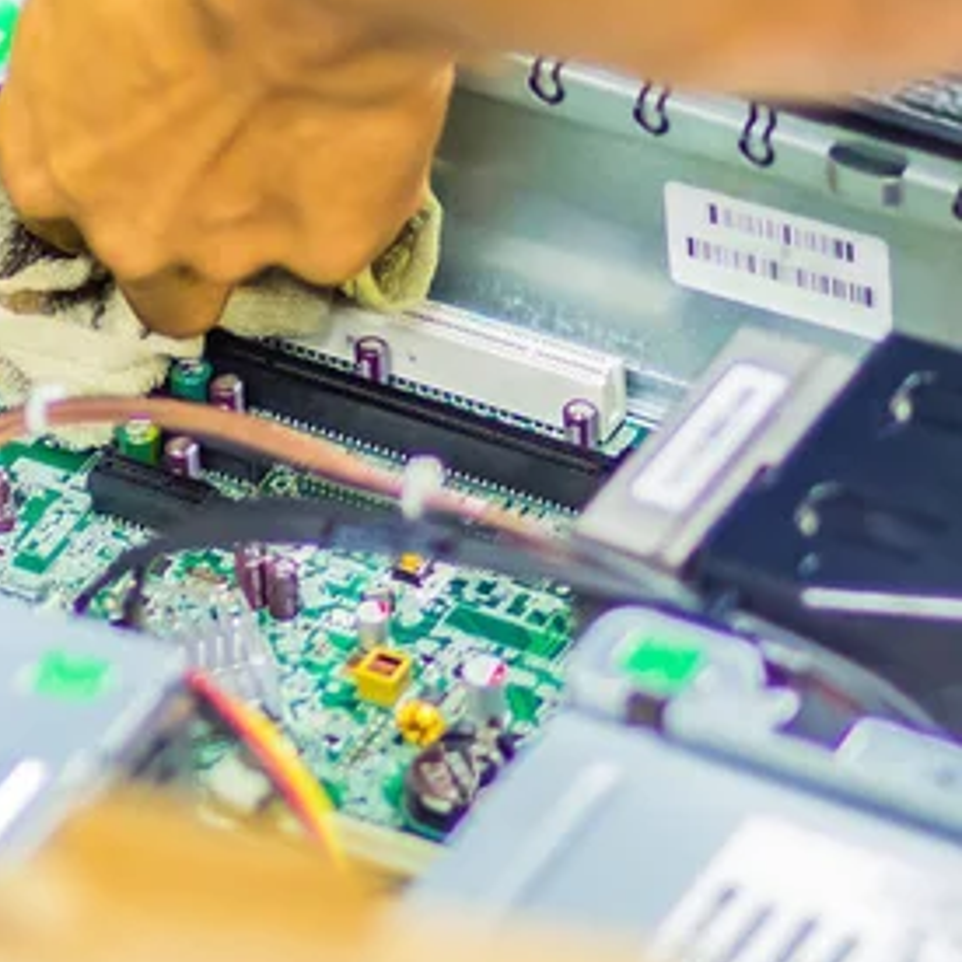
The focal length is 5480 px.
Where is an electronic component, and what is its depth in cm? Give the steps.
Location: (407, 425)
Edge pixels: (215, 362), (599, 484)
Apparent span = √((599 − 215)² + (484 − 362)²) = 403 px
True span ≈ 8.2 cm
Depth = focal length × true span / apparent span = 5480 × 8.2 / 403 = 111.5 cm
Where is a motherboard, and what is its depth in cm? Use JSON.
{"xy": [306, 631], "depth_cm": 106.6}
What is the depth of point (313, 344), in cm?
111.9
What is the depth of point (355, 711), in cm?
104.8
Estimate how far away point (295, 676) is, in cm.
105.7
